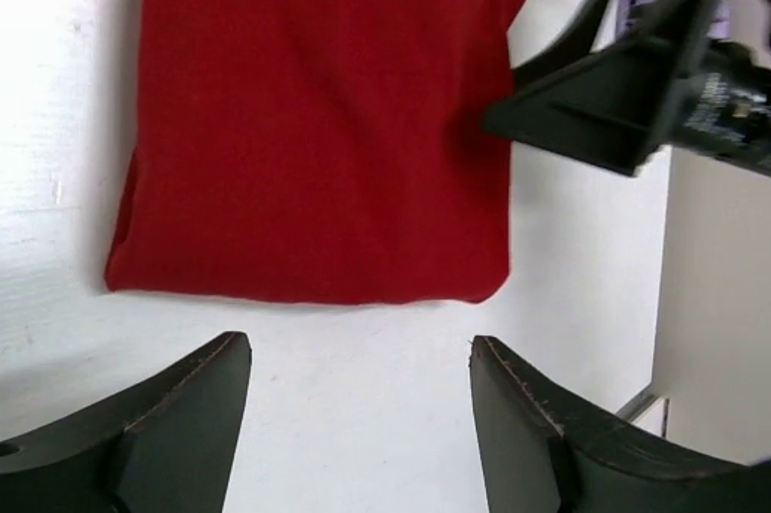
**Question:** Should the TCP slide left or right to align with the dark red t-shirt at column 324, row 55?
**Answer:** left

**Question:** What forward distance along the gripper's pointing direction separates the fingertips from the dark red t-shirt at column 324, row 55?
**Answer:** roughly 15.9 cm

